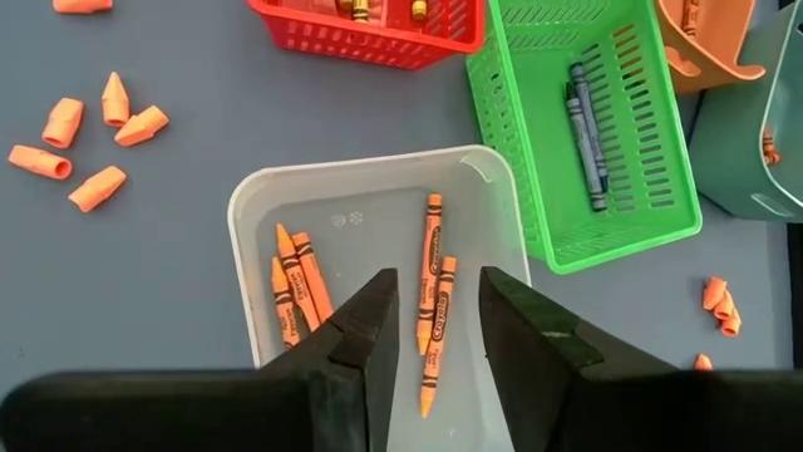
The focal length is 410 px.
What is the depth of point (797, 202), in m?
0.260
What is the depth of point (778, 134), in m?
0.342
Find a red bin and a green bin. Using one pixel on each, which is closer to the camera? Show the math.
Red bin: pixel (405, 44), depth ~ 20.0 cm
Green bin: pixel (547, 33), depth ~ 25.5 cm
Compare the depths: 20.0 < 25.5
Closer: red bin
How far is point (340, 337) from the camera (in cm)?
6.9
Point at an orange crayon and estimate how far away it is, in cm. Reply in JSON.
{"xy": [291, 265], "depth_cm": 21.3}
